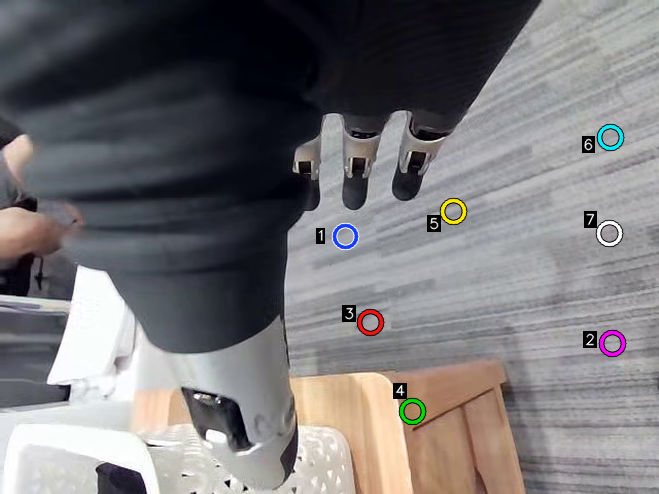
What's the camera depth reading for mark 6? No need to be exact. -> about 0.55 m
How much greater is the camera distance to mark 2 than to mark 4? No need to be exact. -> about 0.25 m
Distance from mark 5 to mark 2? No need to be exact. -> about 0.36 m
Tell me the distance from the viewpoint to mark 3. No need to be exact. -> about 0.77 m
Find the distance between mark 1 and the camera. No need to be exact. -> about 0.87 m
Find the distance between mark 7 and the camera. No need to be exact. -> about 0.52 m
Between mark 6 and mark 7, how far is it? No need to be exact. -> about 0.18 m
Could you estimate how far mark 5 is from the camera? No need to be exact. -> about 0.70 m
